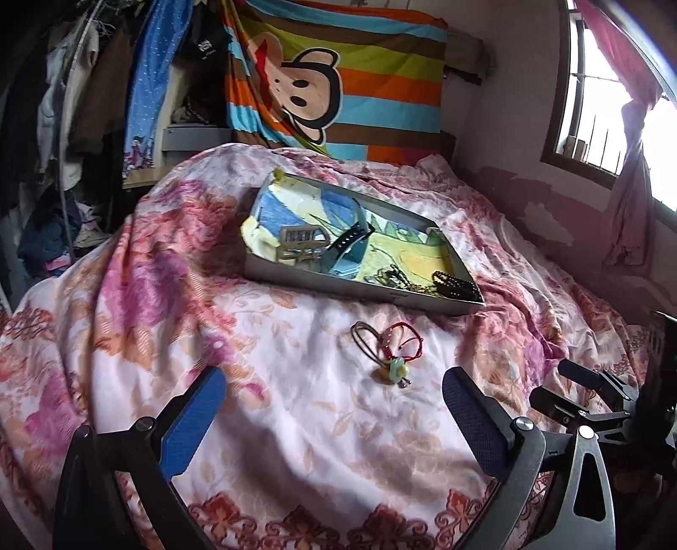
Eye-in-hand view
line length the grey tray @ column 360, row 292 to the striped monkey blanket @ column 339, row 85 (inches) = 62.7
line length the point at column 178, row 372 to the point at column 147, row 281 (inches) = 4.7
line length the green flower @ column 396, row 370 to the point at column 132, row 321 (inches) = 9.4
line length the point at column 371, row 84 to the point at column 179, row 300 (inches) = 69.1
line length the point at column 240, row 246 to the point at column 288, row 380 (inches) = 7.8
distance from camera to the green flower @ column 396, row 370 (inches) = 8.9
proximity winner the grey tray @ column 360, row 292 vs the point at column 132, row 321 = point at column 132, row 321
